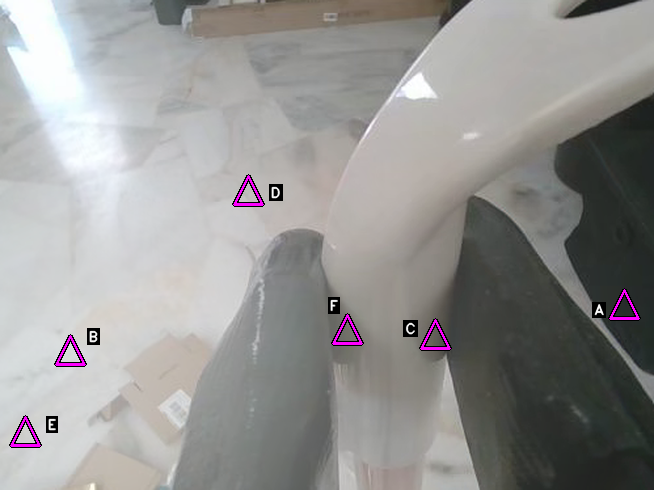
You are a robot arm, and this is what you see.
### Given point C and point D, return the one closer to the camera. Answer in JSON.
{"value": "point C"}

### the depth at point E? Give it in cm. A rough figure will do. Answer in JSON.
{"value_cm": 84}

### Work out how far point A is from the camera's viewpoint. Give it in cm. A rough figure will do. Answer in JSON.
{"value_cm": 88}

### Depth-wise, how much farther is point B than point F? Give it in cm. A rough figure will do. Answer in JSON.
{"value_cm": 87}

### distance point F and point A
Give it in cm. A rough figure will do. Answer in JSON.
{"value_cm": 95}

